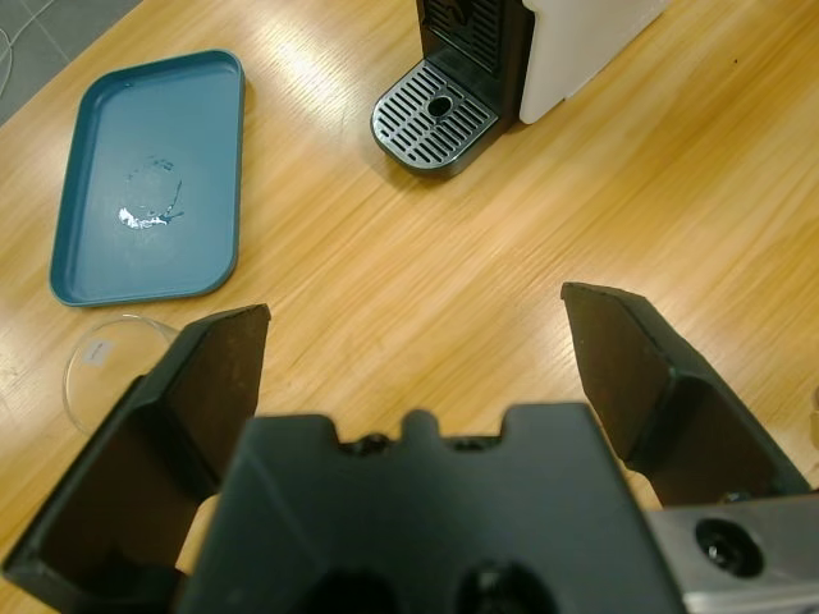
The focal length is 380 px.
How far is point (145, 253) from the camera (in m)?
0.325
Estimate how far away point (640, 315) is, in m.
0.087
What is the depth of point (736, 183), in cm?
27.8
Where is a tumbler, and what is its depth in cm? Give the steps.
Pixel: (110, 363)
Edge pixels: (65, 408), (149, 317)
Apparent span = √((149 - 65)² + (408 - 317)²) = 124 px
True span ≈ 10.0 cm
Distance from the camera = focal length · true span / apparent span = 380 · 10.0 / 124 = 30.6 cm
